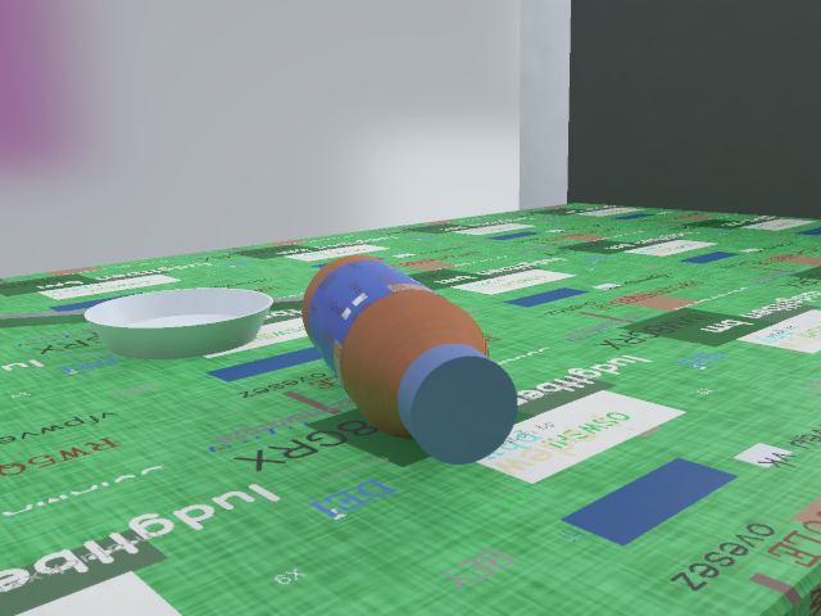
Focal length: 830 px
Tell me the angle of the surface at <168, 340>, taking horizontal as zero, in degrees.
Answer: 62
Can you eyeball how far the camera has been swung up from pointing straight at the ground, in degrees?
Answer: 77
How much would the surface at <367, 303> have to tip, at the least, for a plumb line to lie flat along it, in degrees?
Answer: 56
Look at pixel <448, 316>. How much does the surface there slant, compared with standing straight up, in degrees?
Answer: 63
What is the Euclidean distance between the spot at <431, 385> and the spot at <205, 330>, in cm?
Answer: 16.7
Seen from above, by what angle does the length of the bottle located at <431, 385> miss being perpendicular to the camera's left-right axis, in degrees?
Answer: 16
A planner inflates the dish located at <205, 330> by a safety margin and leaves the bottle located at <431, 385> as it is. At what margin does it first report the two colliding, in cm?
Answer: 4.0
